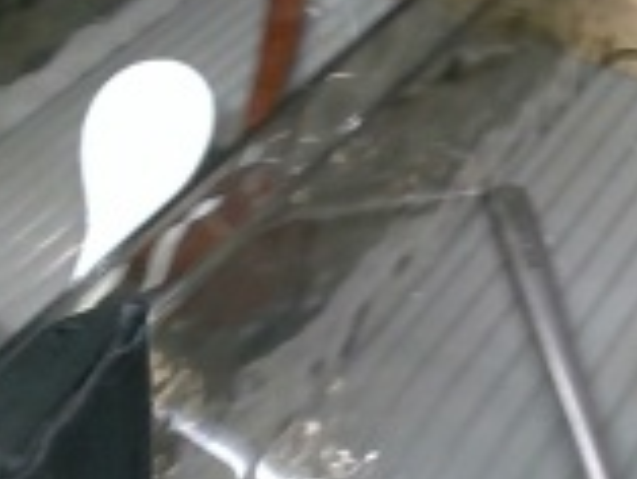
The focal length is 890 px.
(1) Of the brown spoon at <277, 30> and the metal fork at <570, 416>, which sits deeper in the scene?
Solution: Of the brown spoon at <277, 30> and the metal fork at <570, 416>, the one with the larger depth is the brown spoon.
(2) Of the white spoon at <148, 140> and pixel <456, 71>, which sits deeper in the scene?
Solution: Of the white spoon at <148, 140> and pixel <456, 71>, the one with the larger depth is the white spoon at <148, 140>.
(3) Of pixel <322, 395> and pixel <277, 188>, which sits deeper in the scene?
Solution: Of pixel <322, 395> and pixel <277, 188>, the one with the larger depth is pixel <322, 395>.
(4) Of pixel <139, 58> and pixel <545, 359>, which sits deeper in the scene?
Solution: Of pixel <139, 58> and pixel <545, 359>, the one with the larger depth is pixel <139, 58>.
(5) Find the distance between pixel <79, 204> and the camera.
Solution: From the viewpoint of this photo, pixel <79, 204> is 30.6 cm away.
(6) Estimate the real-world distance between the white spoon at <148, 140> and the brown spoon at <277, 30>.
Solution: A straight line from the white spoon at <148, 140> to the brown spoon at <277, 30> would be 7.9 cm long.
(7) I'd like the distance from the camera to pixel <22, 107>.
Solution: Seen from the camera, pixel <22, 107> lies at a depth of 34.2 cm.
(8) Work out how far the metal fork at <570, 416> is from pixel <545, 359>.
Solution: The distance of the metal fork at <570, 416> from pixel <545, 359> is about 1.9 cm.
